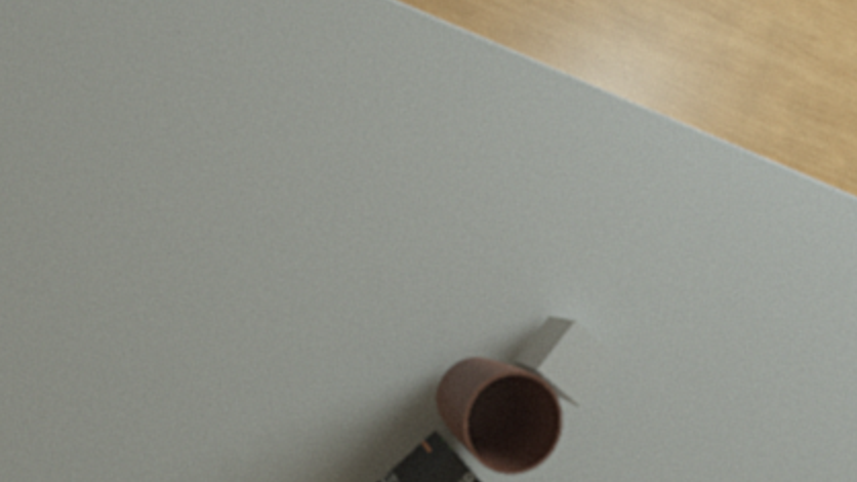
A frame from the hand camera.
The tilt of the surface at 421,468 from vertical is 1 degree.
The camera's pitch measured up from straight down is 14 degrees.
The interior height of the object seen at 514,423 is 5.4 centimetres.
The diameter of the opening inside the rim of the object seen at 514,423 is 4.5 centimetres.
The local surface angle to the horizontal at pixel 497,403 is 0 degrees.
